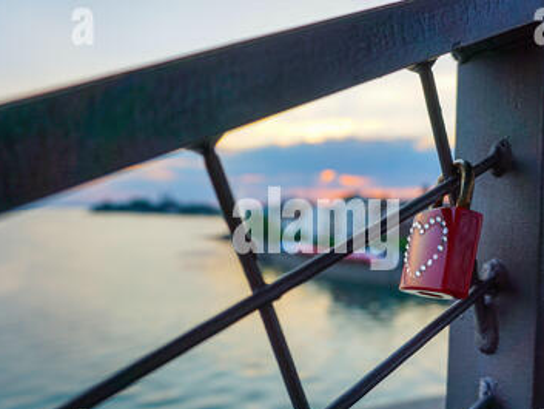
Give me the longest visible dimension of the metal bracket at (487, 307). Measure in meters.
In the real world, the longest dimension of the metal bracket at (487, 307) is about 0.051 m.
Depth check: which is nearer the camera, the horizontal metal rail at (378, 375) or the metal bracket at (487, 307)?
Between the horizontal metal rail at (378, 375) and the metal bracket at (487, 307), the one closer to the camera is the horizontal metal rail.
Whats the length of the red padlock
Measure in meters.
A ruler laid along the red padlock would read about 0.062 m.
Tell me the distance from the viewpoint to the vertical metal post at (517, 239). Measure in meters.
The distance between the lens and the vertical metal post at (517, 239) is 0.413 m.
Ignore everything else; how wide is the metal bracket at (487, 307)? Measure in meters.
Width-wise, the metal bracket at (487, 307) comes in at 0.011 m.
